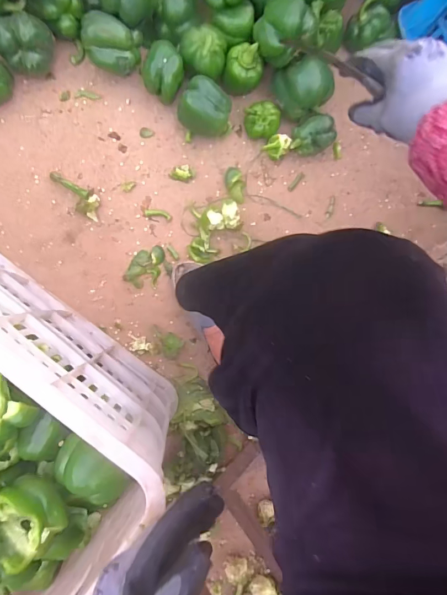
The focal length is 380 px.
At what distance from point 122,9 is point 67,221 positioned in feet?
1.01

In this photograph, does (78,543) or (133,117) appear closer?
(78,543)

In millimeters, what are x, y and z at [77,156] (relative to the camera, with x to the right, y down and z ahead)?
(-231, -224, 598)

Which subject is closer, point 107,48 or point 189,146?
point 107,48

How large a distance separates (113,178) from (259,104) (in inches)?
10.40

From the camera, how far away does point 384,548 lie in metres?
0.23

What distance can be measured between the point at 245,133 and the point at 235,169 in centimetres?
6.7

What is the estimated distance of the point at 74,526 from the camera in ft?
1.35

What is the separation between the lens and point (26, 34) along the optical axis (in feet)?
1.69

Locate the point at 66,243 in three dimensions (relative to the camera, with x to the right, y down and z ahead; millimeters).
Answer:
(-248, -86, 596)

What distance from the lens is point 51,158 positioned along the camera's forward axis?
1.935 ft

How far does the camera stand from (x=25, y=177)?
58.4cm

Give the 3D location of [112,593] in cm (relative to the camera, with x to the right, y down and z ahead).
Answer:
(-7.3, 19.5, 24.8)

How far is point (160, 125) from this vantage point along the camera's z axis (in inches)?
24.34

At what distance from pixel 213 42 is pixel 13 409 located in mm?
547

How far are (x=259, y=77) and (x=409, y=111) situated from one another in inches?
12.66

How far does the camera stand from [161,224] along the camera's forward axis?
622 mm

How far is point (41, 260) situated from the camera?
1.940 feet

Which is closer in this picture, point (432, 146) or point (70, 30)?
point (432, 146)

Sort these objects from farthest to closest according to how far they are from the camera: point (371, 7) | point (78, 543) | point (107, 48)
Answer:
point (371, 7), point (107, 48), point (78, 543)

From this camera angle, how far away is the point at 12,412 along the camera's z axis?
343 millimetres

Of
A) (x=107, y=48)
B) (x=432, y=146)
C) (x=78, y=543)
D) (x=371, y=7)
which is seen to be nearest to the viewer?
(x=432, y=146)

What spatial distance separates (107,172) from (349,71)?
39.0 centimetres
